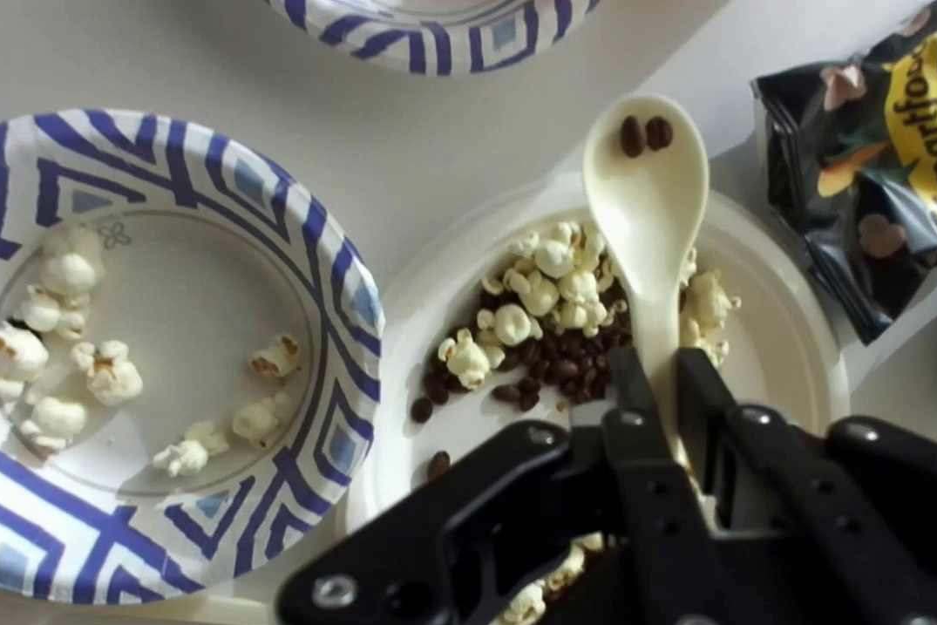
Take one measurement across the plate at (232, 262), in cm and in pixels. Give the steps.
Physical size ≈ 14.6 cm
Edges: (183, 122), (183, 594)
Size in pixels = 594 − 122 = 472 px
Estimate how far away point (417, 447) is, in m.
0.253
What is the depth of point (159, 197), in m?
0.210
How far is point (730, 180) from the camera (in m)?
0.275
